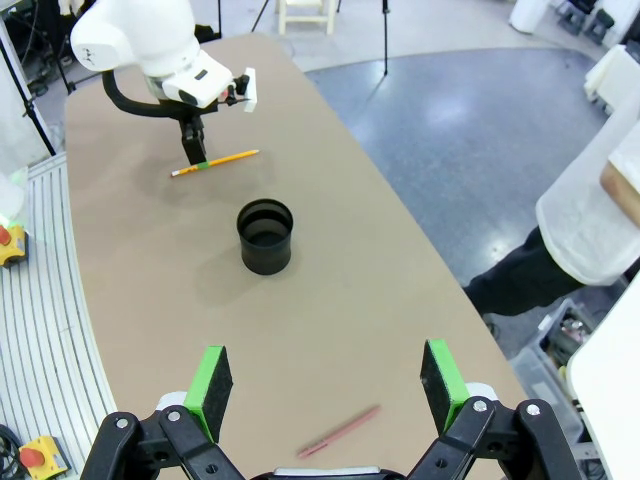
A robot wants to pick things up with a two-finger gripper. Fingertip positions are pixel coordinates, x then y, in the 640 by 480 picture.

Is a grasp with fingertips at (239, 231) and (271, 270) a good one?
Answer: Yes

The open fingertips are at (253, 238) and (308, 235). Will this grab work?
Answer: No

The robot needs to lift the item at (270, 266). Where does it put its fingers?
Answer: [[237, 251], [293, 250]]

